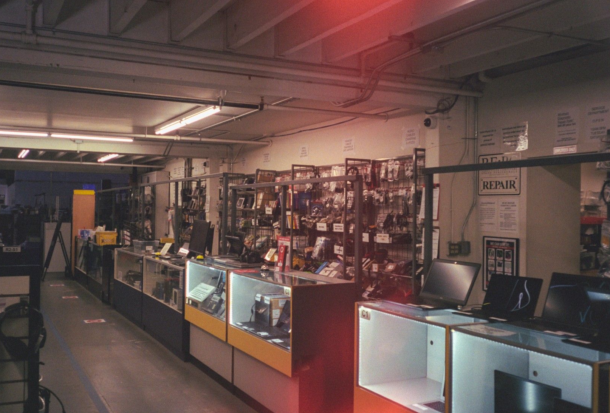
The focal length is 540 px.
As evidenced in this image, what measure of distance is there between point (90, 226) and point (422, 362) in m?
12.6

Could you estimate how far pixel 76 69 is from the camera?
476 centimetres

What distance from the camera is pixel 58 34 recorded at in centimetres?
443

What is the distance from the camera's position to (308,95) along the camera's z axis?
5.84 m

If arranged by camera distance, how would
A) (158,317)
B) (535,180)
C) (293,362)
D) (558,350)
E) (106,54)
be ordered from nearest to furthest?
(558,350)
(293,362)
(106,54)
(535,180)
(158,317)

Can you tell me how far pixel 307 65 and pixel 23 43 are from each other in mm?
2580

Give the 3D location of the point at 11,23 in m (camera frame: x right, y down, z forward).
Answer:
(-2.38, -1.49, 4.32)

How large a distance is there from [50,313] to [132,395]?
4377 millimetres

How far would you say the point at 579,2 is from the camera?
4089mm

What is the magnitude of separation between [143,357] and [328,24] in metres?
4.24

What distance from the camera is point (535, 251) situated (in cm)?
562

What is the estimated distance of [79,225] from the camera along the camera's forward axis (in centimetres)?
1400

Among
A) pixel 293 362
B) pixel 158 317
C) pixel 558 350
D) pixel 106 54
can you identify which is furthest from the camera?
pixel 158 317

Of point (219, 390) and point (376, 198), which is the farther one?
point (376, 198)

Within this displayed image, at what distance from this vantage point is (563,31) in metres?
4.51

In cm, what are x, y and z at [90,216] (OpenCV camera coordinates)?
(-566, 26, 1416)

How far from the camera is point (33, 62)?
4604 millimetres

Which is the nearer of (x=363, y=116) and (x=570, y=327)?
(x=570, y=327)

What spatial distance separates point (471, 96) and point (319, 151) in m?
3.39

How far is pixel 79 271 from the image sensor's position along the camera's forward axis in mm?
12240

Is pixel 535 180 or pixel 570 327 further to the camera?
pixel 535 180

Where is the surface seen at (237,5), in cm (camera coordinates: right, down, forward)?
(-61, -180, 480)

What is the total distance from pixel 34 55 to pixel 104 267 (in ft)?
19.2
